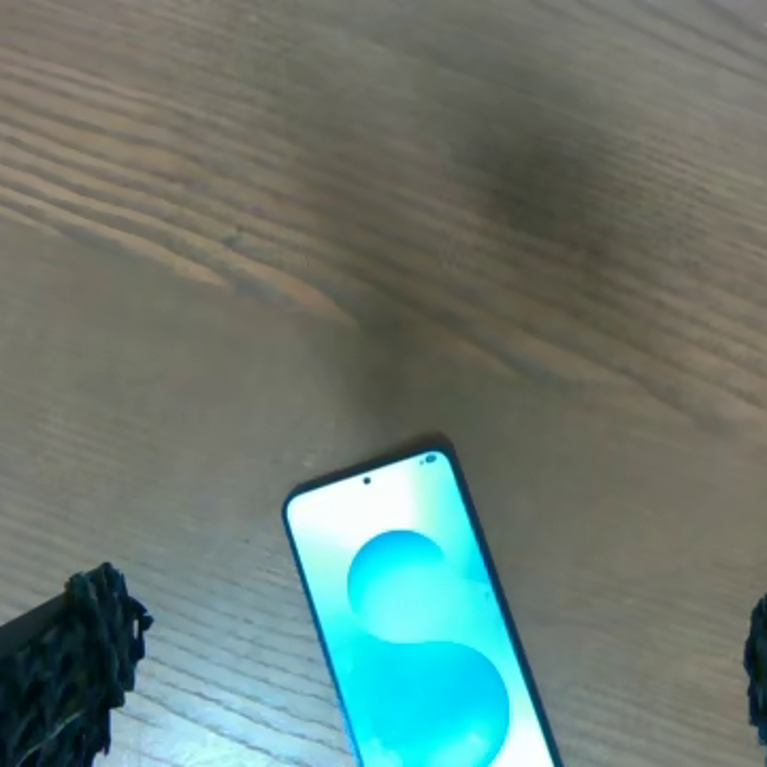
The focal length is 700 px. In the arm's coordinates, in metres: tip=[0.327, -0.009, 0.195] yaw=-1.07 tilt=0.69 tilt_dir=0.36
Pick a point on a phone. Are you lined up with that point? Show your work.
Phone: pixel (433, 684)
Going straight down, the gripper lands at: (382, 572)
Gap right in the picture: about 0.022 m
Gap up in the picture: about -0.044 m
Picture right, in the arm's axes = (cos(yaw), sin(yaw)) = (cos(-1.07), sin(-1.07)) = (0.480, -0.877)
Picture up, in the arm's axes = (-sin(yaw), cos(yaw)) = (0.877, 0.480)
Move = gap right * picture right + gap up * picture up = 0.022 * (0.480, -0.877) + (-0.044) * (0.877, 0.480) = (-0.028, -0.040) m
Target = tip + move = (0.327, -0.009) + (-0.028, -0.040) = (0.299, -0.049) m
Distance to move = sqrt((-0.028)^2 + (-0.040)^2) = 0.049 m
Lined up (within 0.02 m)? 0.049 >= 0.02, so no
